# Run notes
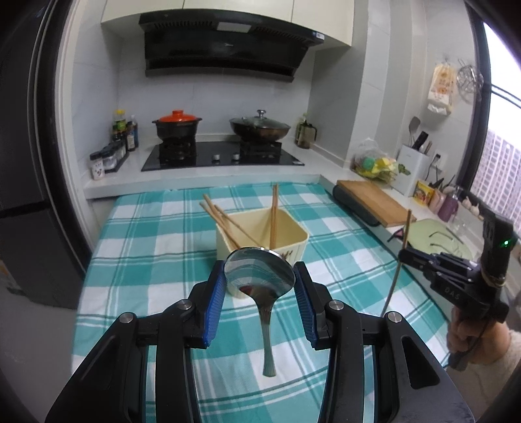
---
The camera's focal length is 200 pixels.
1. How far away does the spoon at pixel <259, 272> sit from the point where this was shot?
11.8 centimetres
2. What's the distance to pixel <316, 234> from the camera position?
58.7 centimetres
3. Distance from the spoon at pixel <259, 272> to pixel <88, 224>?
82.4 centimetres
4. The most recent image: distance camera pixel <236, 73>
99.0 centimetres
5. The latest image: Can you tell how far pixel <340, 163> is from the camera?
101.8 centimetres
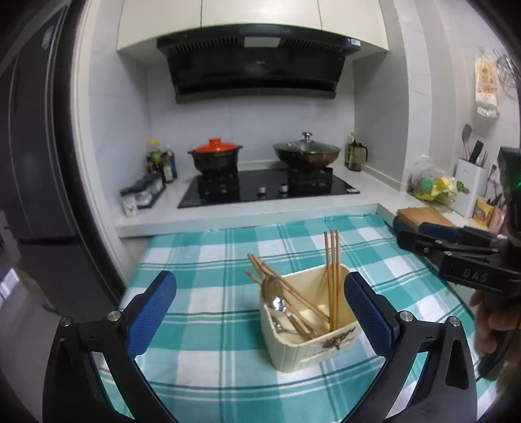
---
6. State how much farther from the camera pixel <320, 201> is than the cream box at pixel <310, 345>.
50.9 centimetres
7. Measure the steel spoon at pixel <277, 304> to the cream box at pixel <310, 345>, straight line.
7.7 centimetres
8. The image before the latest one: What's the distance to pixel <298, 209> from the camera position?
69.4 centimetres
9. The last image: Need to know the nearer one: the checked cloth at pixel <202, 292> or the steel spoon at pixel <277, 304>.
The steel spoon
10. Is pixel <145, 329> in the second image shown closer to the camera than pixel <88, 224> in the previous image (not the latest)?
Yes
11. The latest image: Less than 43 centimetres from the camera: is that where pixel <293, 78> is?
No
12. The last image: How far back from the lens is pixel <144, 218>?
65.9 centimetres
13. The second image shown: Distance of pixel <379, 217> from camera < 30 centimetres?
No
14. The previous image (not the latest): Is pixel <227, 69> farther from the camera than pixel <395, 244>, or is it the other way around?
Pixel <227, 69>
